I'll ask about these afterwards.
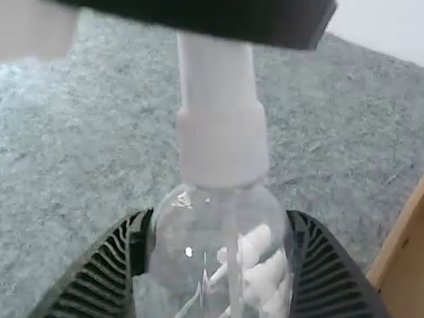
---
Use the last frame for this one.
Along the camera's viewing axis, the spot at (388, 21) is 0.466 m out.
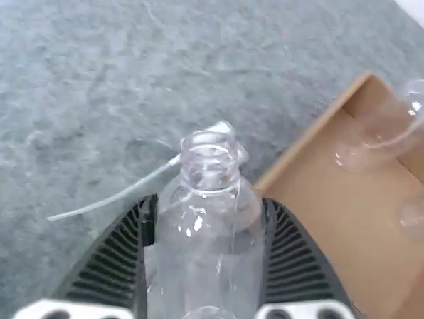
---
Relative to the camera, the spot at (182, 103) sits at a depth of 0.273 m.
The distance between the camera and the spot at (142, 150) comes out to 0.254 m.
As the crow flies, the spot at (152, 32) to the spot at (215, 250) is 0.229 m.
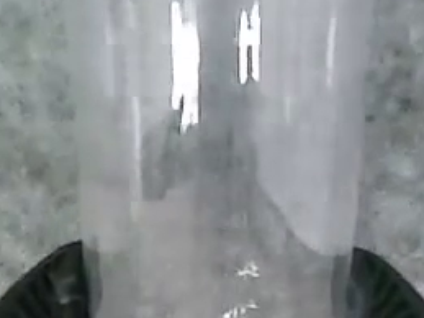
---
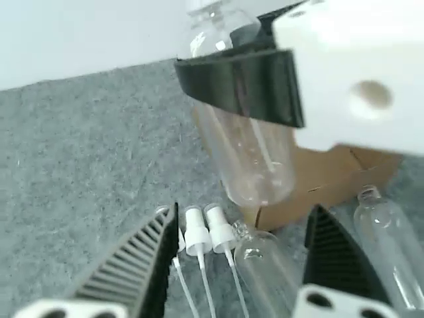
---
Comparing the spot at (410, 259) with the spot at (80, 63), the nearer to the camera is the spot at (410, 259).
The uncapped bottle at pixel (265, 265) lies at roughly 0.238 m from the camera.
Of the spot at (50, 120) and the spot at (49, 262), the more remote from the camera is the spot at (50, 120).
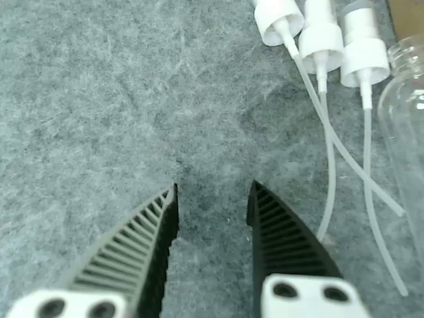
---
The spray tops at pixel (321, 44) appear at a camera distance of 0.137 m.
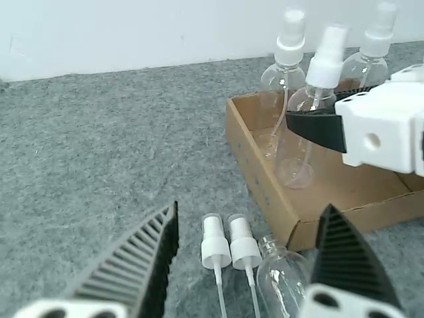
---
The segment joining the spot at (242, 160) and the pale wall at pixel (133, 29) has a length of 0.257 m.
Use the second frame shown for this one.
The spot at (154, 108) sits 0.267 m from the camera.
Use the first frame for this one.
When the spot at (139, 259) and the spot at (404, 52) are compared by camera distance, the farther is the spot at (404, 52).
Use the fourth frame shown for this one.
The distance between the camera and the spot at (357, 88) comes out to 0.068 m.
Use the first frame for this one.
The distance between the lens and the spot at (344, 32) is 0.513 m.
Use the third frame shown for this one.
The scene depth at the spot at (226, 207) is 0.119 m.
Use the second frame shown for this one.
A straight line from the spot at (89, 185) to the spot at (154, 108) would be 0.079 m long.
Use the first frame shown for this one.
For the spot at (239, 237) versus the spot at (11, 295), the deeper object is the spot at (11, 295).
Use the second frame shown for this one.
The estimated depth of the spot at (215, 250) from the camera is 0.126 m.
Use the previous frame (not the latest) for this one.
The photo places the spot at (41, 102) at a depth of 0.154 m.
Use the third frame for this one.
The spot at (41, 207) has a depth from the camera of 0.133 m.
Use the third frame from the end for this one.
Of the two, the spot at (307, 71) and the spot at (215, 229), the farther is the spot at (215, 229).
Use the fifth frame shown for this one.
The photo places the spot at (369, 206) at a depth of 0.140 m.
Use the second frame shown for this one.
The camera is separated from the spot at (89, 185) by 0.239 m.
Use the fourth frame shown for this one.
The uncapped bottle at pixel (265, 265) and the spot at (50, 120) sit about 0.280 m from each other.
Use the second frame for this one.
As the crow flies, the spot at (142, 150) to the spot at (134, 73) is 0.069 m.
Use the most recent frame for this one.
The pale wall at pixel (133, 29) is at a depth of 0.400 m.
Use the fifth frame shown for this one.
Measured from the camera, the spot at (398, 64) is 0.144 m away.
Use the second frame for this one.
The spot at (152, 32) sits 0.291 m from the camera.
